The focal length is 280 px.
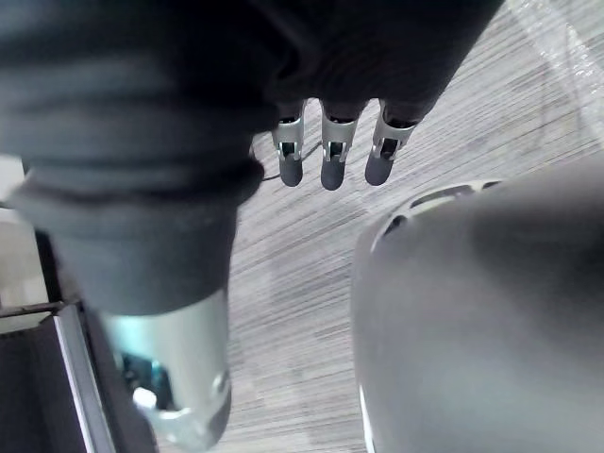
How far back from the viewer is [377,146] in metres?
0.137

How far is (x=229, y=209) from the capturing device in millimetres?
61

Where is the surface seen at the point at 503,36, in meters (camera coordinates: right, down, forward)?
(0.375, -0.362, 0.510)

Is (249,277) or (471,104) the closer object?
(471,104)

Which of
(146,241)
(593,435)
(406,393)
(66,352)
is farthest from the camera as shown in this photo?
(66,352)

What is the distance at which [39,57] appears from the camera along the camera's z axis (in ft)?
0.126

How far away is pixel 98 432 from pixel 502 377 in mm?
1109

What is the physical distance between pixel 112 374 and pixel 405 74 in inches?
46.93

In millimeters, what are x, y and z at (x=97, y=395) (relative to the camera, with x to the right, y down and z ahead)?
(-607, 488, 882)

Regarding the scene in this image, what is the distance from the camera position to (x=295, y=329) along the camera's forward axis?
27.08 inches

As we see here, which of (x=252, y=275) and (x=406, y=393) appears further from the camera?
(x=252, y=275)

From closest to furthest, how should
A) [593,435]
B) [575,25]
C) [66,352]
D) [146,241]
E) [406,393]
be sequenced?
[146,241] → [593,435] → [406,393] → [575,25] → [66,352]

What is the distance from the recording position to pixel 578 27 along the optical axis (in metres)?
0.464

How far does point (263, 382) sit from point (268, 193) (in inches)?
18.62

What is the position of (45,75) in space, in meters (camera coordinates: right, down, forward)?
(-0.035, -0.023, 0.040)

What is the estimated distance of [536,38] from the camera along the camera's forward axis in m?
0.489

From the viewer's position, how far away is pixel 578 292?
0.107 meters

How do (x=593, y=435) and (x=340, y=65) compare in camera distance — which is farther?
(x=593, y=435)

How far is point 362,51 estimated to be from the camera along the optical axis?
0.063 meters

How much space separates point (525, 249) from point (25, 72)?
179 millimetres

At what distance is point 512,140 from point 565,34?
0.192 metres

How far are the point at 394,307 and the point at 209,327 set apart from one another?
0.474 ft

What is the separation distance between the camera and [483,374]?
119 millimetres
